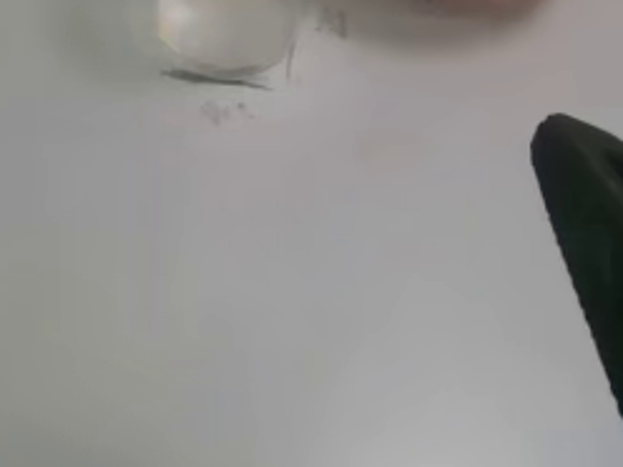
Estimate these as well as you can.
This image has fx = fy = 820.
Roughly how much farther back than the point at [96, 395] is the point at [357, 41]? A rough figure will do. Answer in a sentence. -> My estimate is 9 centimeters.
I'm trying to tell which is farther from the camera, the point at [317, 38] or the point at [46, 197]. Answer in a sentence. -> My answer is the point at [317, 38].
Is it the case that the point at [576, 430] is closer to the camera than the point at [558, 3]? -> Yes
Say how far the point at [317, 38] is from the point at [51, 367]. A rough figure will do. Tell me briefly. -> 20 centimeters
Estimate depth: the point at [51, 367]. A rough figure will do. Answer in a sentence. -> It's about 30 centimeters away.
